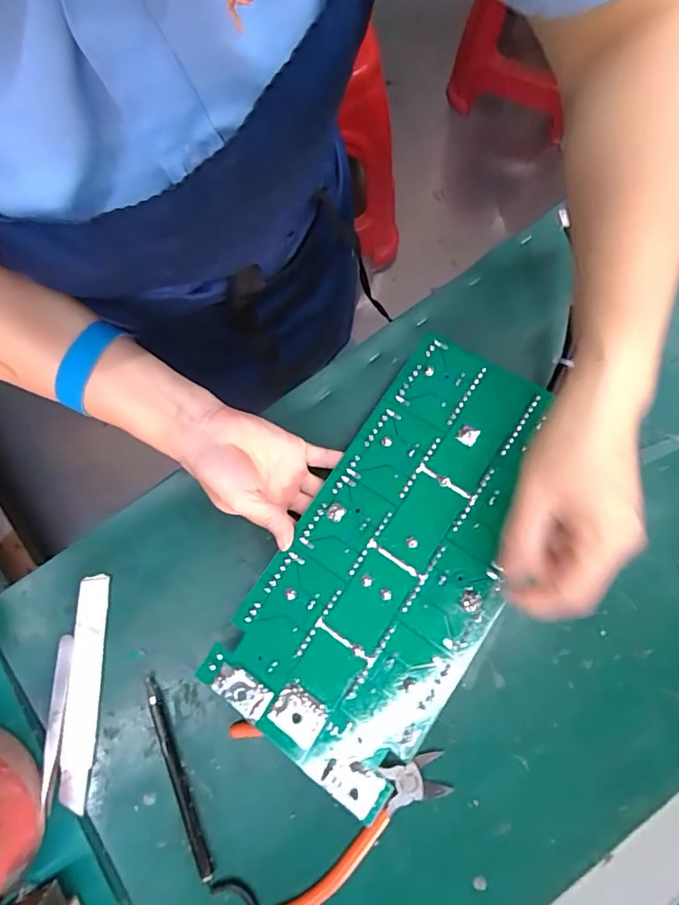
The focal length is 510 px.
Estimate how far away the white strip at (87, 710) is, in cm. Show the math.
Opposite edges: (95, 575), (72, 812)
True span across the view ≈ 17.1 cm
Span in the image = √((95 − 72)² + (812 − 575)²) = 238 px
Distance from the camera = focal length × true span / span in the image = 510 × 17.1 / 238 = 36.6 cm
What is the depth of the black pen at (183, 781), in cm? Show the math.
Opposite edges: (149, 676), (209, 883)
True span across the view ≈ 15.1 cm
Span in the image = √((209 − 149)² + (883 − 676)²) = 216 px
Distance from the camera = focal length × true span / span in the image = 510 × 15.1 / 216 = 35.7 cm
